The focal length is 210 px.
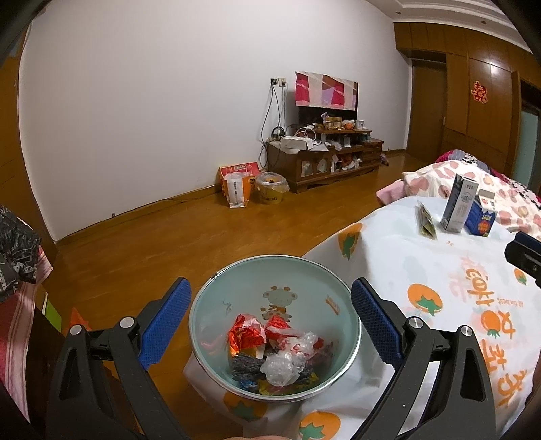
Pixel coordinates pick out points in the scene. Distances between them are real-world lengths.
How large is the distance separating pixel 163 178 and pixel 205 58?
3.767 ft

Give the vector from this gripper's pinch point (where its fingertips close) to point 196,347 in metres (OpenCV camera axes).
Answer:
(-0.085, 0.108, 0.067)

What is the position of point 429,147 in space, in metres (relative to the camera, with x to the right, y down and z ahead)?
(3.121, -1.462, 3.002)

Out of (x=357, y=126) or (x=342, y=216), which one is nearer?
(x=342, y=216)

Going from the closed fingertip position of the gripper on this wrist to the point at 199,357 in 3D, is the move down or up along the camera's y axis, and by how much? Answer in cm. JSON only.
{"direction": "down", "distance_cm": 11.5}

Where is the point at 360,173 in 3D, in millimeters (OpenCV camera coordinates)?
(1083, -589, 2298)

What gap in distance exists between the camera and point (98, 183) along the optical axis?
1.33 meters

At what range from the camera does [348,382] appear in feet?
0.60

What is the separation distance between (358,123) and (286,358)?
2418mm

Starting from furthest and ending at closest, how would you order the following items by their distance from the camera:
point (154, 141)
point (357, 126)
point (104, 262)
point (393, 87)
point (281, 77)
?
1. point (393, 87)
2. point (357, 126)
3. point (281, 77)
4. point (154, 141)
5. point (104, 262)

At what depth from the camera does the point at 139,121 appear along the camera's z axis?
4.315 ft

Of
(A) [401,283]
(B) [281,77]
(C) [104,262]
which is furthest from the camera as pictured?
(B) [281,77]

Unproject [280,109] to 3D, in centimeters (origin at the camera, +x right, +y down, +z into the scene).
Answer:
(10.3, -115.6, 191.7)

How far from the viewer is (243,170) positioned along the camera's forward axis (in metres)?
1.82

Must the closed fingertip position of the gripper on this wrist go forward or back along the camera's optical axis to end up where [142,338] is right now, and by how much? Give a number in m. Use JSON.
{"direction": "back", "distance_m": 0.069}

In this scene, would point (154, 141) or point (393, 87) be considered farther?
point (393, 87)

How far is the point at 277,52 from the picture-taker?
5.166 feet

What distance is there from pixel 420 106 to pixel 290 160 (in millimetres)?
3499

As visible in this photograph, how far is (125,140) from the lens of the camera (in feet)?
4.34

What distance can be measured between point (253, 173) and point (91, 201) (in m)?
1.54

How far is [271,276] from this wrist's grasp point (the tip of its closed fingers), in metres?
0.23

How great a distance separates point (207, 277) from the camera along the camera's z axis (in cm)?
109.8

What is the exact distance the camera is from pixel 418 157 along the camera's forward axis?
341.5 cm

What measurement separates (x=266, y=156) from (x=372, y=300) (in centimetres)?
214.7

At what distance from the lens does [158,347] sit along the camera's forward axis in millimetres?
69

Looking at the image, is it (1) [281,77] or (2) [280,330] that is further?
(1) [281,77]

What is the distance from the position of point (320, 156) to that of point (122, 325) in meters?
2.00
